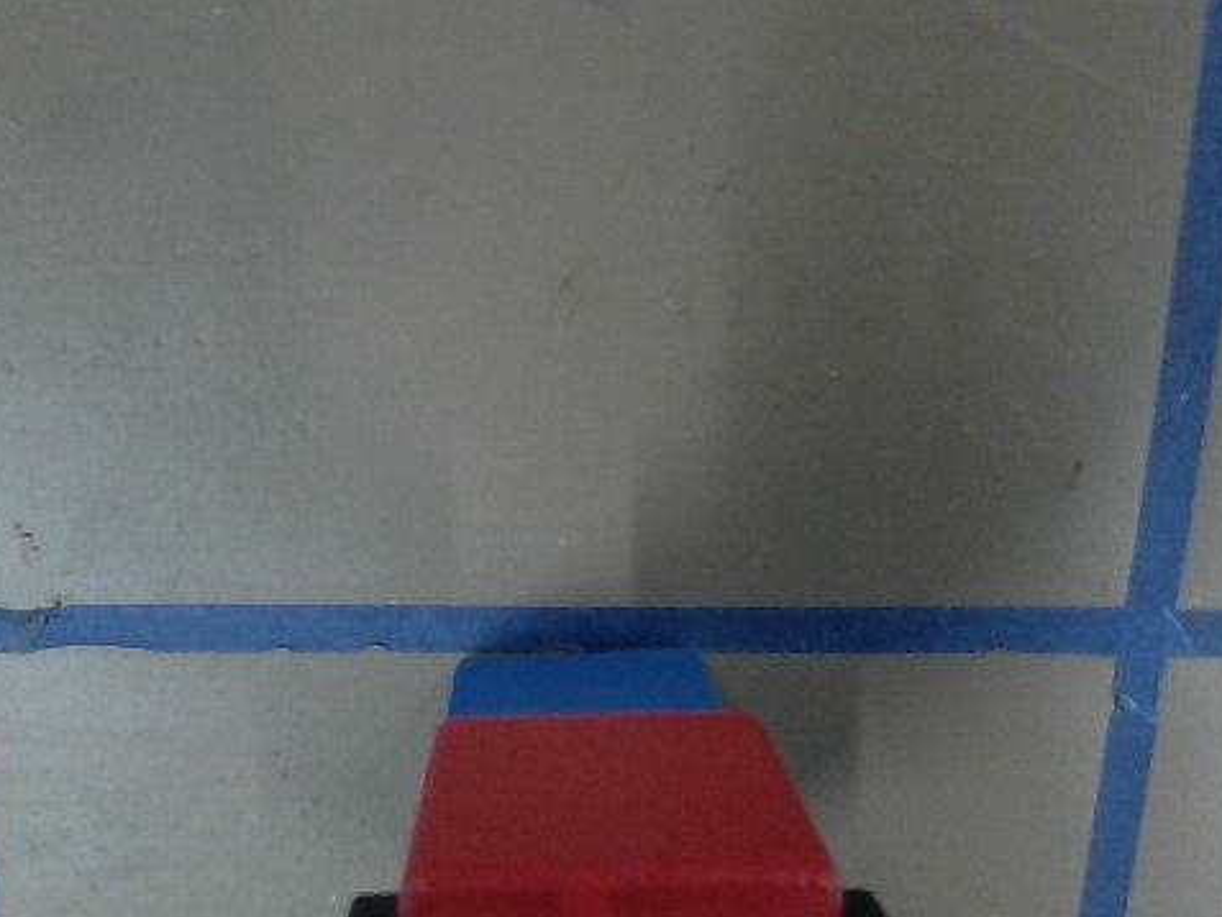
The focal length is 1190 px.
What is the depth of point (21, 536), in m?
0.228
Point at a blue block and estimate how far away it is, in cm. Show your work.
Pixel: (582, 682)
Edges: (451, 687), (710, 680)
Span in the image = √((710 - 451)² + (687 - 680)²) = 259 px
Physical span ≈ 4.8 cm
Distance from the camera = focal length × physical span / span in the image = 1190 × 4.8 / 259 = 22.1 cm
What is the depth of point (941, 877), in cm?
24.7
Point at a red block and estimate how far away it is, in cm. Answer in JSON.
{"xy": [621, 900], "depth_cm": 13.2}
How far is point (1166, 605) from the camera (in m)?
0.230
